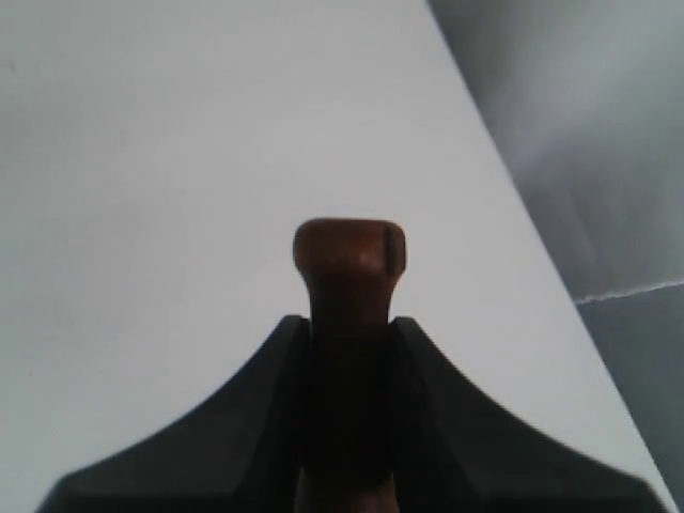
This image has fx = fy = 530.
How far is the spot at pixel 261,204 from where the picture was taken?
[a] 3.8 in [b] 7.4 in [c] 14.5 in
[c] 14.5 in
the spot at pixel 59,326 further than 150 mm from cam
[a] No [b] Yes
[b] Yes
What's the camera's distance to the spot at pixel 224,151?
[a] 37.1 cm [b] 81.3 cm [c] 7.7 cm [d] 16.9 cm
[a] 37.1 cm
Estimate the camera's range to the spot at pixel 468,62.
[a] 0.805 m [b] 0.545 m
[b] 0.545 m
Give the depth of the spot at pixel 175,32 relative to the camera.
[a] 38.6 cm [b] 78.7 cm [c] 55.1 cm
[a] 38.6 cm
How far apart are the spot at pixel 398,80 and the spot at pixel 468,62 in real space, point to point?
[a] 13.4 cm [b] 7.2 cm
[a] 13.4 cm
